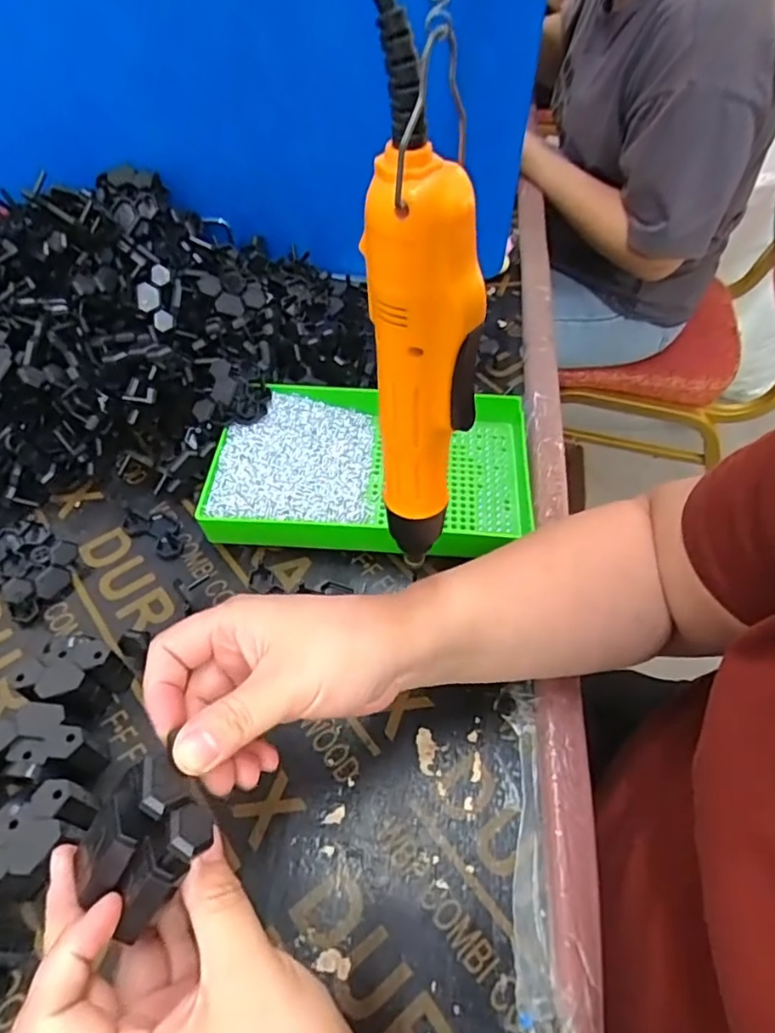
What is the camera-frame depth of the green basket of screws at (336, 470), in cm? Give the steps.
Edge pixels: (210, 462), (531, 481)
Actual size across the line of sight ≈ 26.0 cm
Apparent size = √((531 - 210)² + (481 - 462)²) = 322 px
Focal length ≈ 600 px
Distance from the camera = focal length × actual size / apparent size = 600 × 26.0 / 322 = 48.4 cm
